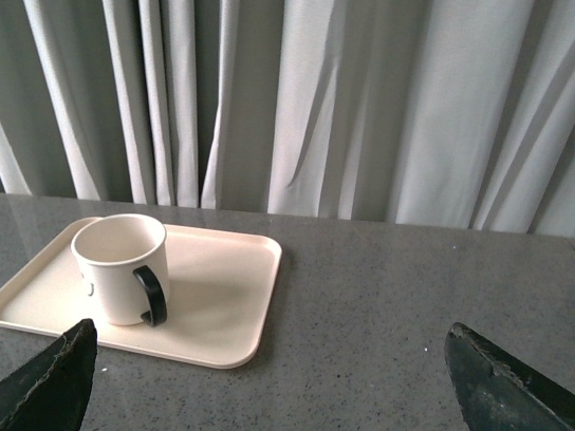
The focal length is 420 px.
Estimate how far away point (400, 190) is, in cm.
60.2
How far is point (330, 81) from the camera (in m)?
0.495
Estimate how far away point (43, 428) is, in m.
0.076
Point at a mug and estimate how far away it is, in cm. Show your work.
Position in the image: (117, 249)
Opposite edges: (117, 214), (123, 324)
Size in the image = √((123 - 117)² + (324 - 214)²) = 110 px
Physical size ≈ 11.7 cm
Depth = focal length · physical size / size in the image = 420 · 11.7 / 110 = 44.7 cm
